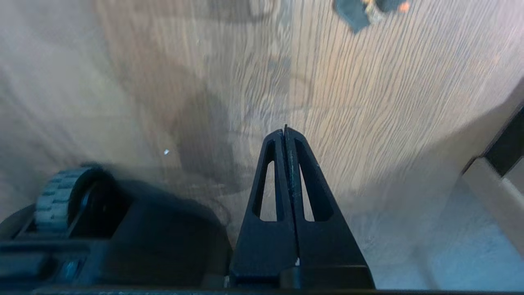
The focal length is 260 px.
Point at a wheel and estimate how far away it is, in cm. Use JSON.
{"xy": [62, 200], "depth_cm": 40.7}
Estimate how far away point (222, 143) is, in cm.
46.0
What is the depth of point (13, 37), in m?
0.334
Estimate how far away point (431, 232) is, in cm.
68.1
